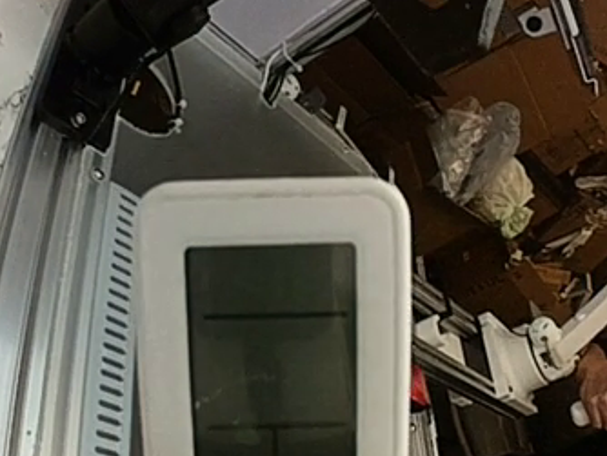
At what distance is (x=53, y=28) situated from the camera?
1.605 feet

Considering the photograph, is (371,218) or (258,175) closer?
(371,218)

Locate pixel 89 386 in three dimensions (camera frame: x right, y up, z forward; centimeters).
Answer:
(-13.6, -10.2, 36.9)

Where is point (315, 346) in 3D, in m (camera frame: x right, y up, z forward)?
(0.002, -0.015, 0.076)

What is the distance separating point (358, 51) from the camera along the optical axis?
6.822ft

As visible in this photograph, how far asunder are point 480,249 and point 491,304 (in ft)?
0.975

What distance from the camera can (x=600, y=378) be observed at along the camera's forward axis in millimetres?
850

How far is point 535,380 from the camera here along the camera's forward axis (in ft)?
2.961

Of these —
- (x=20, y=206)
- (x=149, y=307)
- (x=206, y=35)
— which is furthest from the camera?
(x=206, y=35)

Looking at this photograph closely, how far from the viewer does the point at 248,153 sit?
2.173 feet

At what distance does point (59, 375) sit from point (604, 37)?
2.759 meters

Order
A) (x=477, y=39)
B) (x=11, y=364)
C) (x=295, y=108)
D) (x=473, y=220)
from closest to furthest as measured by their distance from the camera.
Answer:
(x=477, y=39)
(x=11, y=364)
(x=295, y=108)
(x=473, y=220)

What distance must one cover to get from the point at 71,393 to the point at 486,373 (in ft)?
2.311

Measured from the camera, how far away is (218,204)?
7.5cm

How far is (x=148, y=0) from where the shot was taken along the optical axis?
41.5cm

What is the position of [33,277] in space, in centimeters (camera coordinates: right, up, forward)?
(-17.5, -3.2, 37.1)

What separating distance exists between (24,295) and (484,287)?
3.082m

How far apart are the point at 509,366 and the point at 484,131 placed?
127.4 centimetres

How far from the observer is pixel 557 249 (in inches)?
141.82

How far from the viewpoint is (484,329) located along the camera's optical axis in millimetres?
958

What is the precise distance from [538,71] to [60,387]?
8.252ft

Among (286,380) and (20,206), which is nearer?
(286,380)

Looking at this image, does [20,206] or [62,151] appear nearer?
[20,206]
